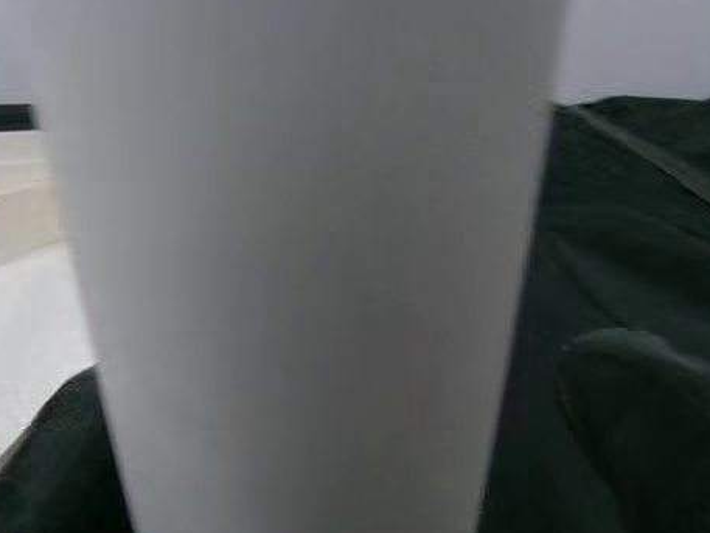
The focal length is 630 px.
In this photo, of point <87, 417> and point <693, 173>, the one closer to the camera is point <87, 417>.
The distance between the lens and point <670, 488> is 2.7 in.
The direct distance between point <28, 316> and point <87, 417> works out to 7.2 in.
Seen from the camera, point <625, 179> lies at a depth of 13.2 in.
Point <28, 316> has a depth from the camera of 8.8 in.
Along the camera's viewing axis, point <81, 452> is 2.4 in out.
